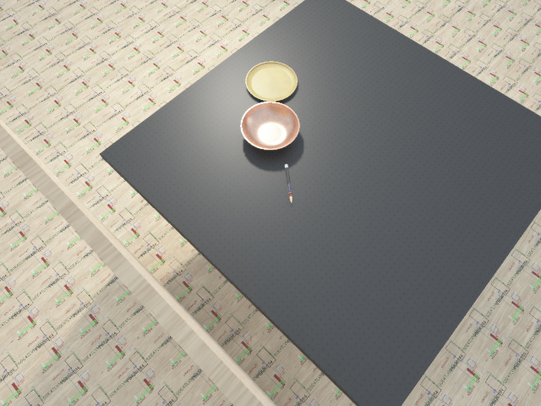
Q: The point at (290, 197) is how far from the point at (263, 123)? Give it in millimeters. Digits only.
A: 258
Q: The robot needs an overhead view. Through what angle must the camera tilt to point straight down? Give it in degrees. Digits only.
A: 26
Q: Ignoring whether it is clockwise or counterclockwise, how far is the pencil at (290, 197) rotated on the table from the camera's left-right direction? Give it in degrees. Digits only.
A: 84
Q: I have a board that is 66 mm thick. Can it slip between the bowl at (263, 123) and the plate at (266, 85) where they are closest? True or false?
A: False.
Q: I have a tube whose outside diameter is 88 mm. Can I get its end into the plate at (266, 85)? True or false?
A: True.
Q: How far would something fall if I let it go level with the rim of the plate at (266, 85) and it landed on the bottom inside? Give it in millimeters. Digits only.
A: 9
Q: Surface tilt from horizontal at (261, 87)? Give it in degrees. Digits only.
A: 0
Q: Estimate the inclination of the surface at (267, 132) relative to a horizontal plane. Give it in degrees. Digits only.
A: 0
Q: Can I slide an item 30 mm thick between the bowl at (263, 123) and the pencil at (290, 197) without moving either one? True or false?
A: True.
